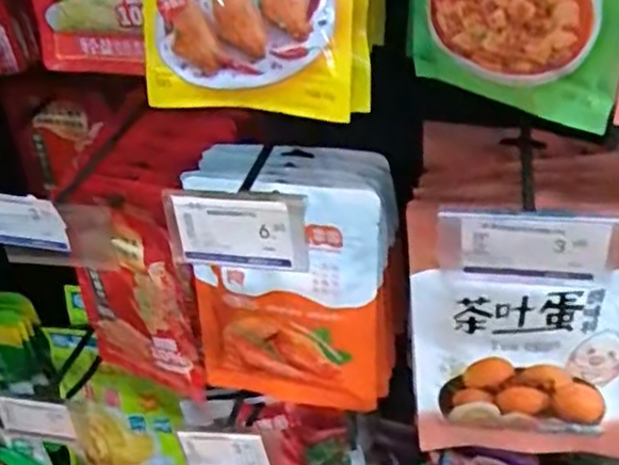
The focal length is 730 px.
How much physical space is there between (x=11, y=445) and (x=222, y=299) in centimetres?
41.9

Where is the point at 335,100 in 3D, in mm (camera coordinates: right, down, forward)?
(13, -68, 374)

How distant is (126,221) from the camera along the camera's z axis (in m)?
0.469

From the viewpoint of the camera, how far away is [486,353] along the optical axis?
0.439 meters

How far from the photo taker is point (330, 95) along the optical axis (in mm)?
371

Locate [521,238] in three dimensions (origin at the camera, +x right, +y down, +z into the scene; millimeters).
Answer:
(99, 3, 345)

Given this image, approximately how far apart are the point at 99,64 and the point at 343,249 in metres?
0.218

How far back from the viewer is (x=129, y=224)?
0.470 m

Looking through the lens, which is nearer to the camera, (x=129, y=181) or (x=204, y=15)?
(x=204, y=15)

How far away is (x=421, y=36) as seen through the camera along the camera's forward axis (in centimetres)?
41.0

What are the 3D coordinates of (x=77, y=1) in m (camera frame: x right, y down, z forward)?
(-0.153, -0.152, 0.472)

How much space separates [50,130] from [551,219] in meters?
0.470

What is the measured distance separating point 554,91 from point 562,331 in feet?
0.465

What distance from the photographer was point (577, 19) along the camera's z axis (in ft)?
1.089

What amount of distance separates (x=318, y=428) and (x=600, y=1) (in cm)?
39.7

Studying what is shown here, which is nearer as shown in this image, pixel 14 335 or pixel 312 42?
pixel 312 42

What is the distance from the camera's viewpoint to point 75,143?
0.654 meters

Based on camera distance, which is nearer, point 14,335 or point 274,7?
point 274,7

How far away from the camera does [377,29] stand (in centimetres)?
48.1

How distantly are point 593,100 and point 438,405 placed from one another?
21.9 cm

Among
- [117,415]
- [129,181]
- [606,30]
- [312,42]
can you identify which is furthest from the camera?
[117,415]

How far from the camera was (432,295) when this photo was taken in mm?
433

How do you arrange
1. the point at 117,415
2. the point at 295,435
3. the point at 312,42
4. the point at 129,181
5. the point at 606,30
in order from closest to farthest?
the point at 606,30 → the point at 312,42 → the point at 129,181 → the point at 295,435 → the point at 117,415
